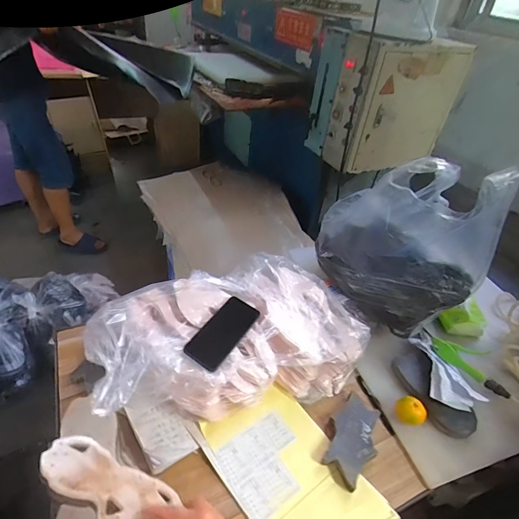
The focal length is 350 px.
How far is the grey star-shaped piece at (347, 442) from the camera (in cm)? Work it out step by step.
Edges: (362, 400), (324, 464)
Physical size ≈ 14.6 cm
Size in pixels = √((362 − 324)² + (464 − 400)²) = 74 px
Distance = focal length × physical size ÷ size in pixels = 350 × 14.6 ÷ 74 = 69.1 cm
